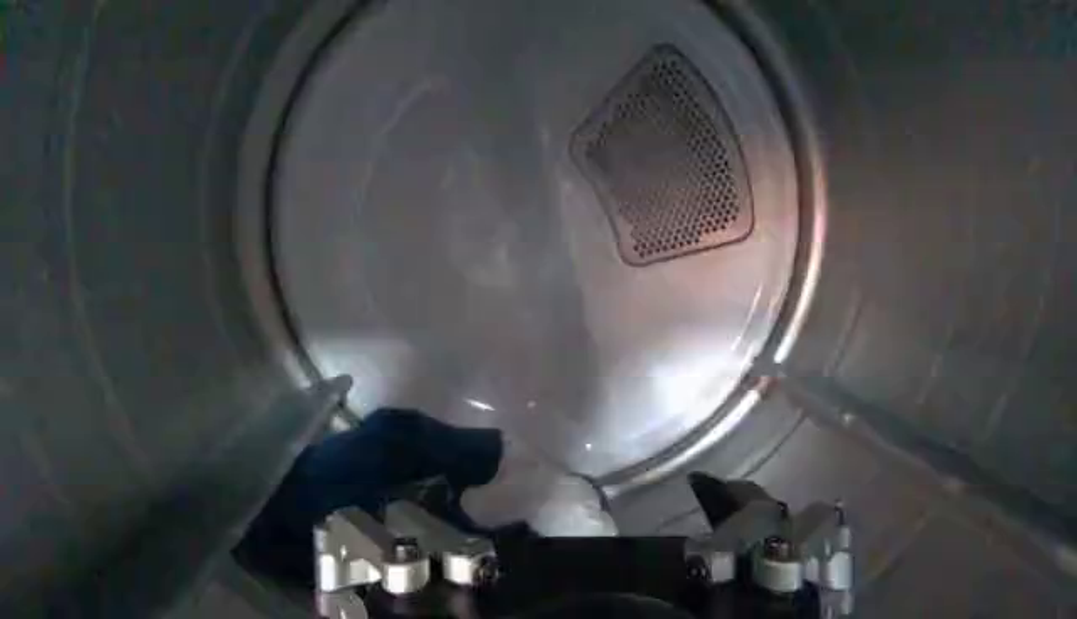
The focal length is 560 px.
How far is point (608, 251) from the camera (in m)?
0.052
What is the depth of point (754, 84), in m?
0.046
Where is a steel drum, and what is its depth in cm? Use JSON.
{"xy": [505, 253], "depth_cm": 5.1}
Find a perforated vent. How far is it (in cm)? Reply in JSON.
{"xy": [665, 162], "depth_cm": 4.9}
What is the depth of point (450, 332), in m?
0.052
